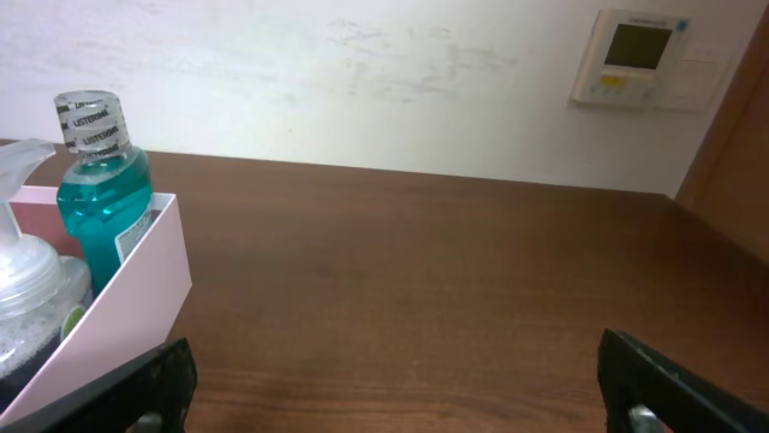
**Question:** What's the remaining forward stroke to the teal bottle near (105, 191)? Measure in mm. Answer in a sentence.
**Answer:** The forward distance from the fingertips along the tool axis to the teal bottle near (105, 191) is 144 mm.

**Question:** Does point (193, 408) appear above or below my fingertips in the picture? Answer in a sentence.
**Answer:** In the picture, point (193, 408) is below the fingertips.

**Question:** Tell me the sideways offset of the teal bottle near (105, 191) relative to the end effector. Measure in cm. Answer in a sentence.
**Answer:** The side offset from the fingertips to the teal bottle near (105, 191) works out to 16.7 cm left.

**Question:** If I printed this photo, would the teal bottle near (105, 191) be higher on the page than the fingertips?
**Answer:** Yes.

